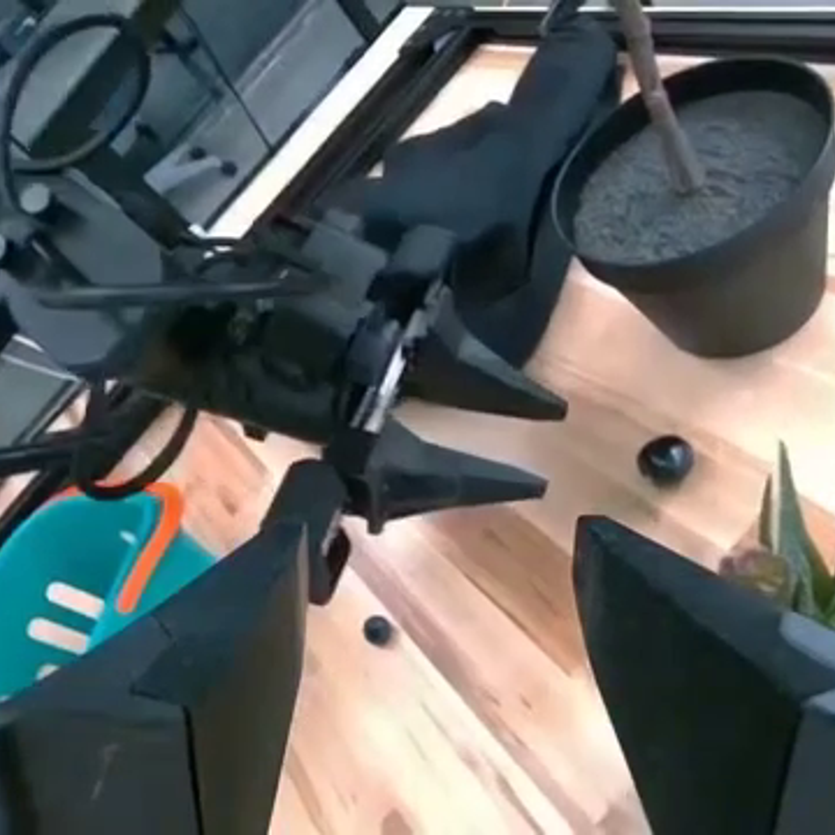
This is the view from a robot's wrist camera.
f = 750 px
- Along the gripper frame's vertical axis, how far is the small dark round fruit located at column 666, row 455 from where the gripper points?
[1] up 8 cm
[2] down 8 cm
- 2
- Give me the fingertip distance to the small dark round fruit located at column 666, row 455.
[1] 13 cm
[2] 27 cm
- 2
